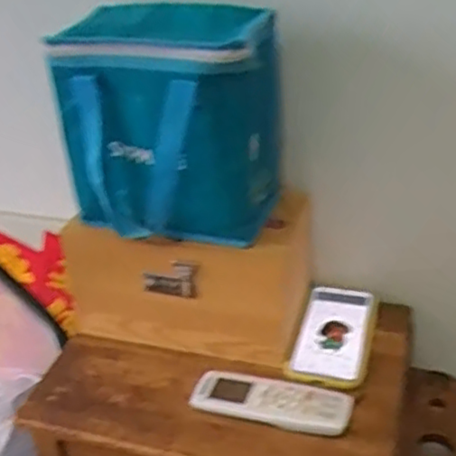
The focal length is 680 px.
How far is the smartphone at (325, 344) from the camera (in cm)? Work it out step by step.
Edge pixels: (342, 288), (323, 385)
True span across the view ≈ 11.6 cm
Span in the image = √((342 - 323)² + (385 - 288)²) = 99 px
Distance = focal length × true span / span in the image = 680 × 11.6 / 99 = 79.7 cm
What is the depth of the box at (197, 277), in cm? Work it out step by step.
Edge pixels: (67, 274), (312, 274)
True span across the view ≈ 29.8 cm
Span in the image = 312 - 67 = 245 px
Distance = focal length × true span / span in the image = 680 × 29.8 / 245 = 82.7 cm
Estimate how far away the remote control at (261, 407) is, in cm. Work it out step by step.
Edge pixels: (194, 386), (350, 417)
True span across the view ≈ 16.5 cm
Span in the image = √((350 - 194)² + (417 - 386)²) = 159 px
Distance = focal length × true span / span in the image = 680 × 16.5 / 159 = 70.6 cm
